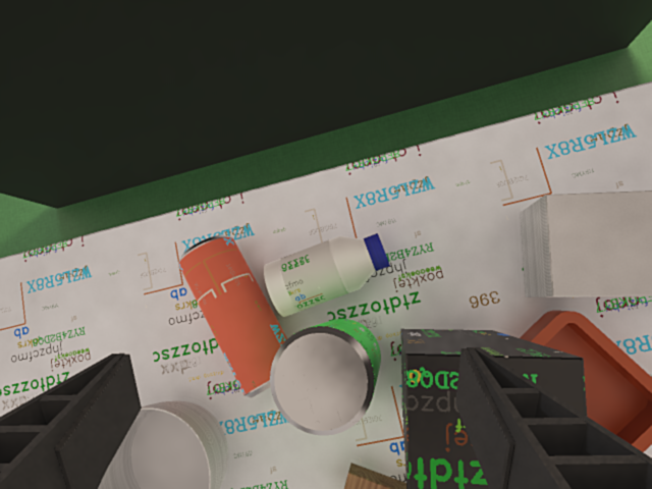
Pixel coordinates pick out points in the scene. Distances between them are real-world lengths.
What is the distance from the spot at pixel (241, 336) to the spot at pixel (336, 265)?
About 9.5 cm

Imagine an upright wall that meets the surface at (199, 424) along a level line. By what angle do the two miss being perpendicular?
About 87 degrees

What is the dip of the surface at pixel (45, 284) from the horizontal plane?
About 0 degrees

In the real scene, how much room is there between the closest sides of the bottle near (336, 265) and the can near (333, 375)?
About 1.6 cm

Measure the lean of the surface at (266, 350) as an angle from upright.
About 59 degrees

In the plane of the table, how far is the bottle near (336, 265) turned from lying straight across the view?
About 20 degrees

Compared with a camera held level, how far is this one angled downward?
About 78 degrees

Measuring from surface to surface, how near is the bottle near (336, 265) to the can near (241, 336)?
About 0.7 cm

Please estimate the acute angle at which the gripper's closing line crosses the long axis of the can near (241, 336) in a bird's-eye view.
About 61 degrees

